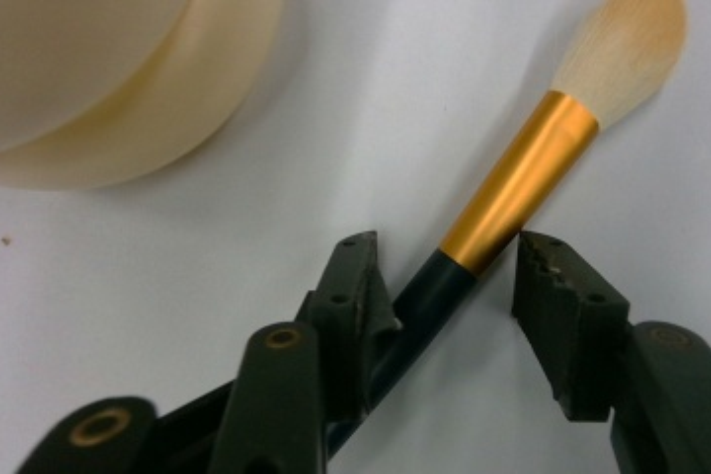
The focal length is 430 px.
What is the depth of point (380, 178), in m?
0.11
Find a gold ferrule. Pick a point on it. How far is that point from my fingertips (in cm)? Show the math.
Where the fingertips would meet: at (453, 261), depth ≈ 11.2 cm
Gold ferrule: at (557, 133), depth ≈ 9.8 cm
Forward = object depth - fingertip depth = 9.8 - 11.2 = -1.4 cm
Right of the fingertips ≈ 2.3 cm
Down from the fingertips ≈ -3.0 cm
Straight-line distance = √(forward² + right² + down²) = √((-1.4)² + 2.3² + (-3.0)²) = 4.0 cm
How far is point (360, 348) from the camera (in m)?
0.07
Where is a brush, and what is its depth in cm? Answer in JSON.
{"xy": [625, 48], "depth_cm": 10.2}
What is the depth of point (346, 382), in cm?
6.9
